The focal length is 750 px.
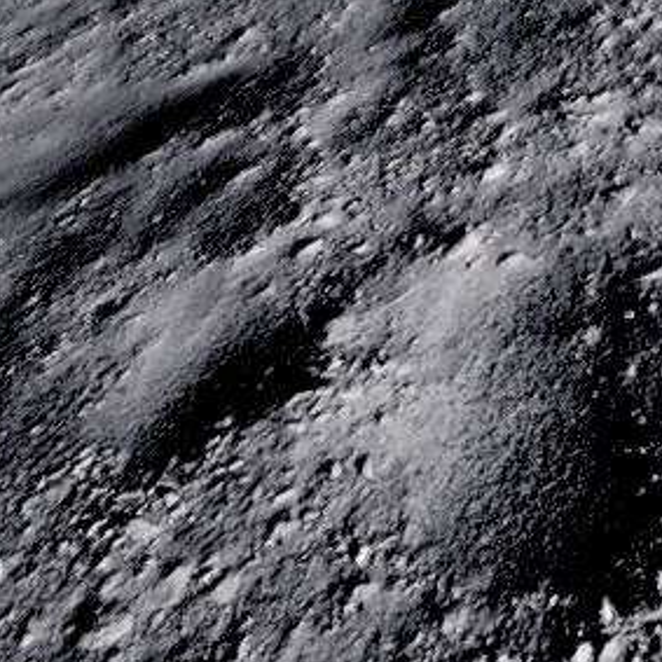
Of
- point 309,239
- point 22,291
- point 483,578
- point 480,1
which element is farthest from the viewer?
point 480,1

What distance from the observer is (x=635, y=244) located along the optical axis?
2.02 metres

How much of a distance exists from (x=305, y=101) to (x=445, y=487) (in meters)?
2.19

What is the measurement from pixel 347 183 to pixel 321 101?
2.37ft

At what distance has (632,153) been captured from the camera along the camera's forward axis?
7.60 feet

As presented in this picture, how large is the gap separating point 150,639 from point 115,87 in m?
3.37

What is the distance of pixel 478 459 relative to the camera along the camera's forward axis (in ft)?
5.51

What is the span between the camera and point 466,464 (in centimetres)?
168

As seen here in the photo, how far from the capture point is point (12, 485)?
215 cm

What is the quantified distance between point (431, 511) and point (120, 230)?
1927mm

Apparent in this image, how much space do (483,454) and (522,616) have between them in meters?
0.40

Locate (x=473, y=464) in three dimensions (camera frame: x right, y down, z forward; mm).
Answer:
(332, 309, 1674)

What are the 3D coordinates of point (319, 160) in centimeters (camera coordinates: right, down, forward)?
(-3, -64, 293)

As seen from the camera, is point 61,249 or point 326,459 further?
point 61,249

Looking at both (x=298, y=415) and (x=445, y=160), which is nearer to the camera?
(x=298, y=415)

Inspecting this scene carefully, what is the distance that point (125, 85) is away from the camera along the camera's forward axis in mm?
4231

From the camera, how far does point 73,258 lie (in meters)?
3.00

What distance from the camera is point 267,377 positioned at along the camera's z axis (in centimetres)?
212

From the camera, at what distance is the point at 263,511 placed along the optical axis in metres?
1.78

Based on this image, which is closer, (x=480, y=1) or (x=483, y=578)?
(x=483, y=578)

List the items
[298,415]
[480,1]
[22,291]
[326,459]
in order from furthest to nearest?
[480,1]
[22,291]
[298,415]
[326,459]

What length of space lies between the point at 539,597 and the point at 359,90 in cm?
242

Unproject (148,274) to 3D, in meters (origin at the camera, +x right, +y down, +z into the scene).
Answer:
(-0.63, -0.19, 2.73)
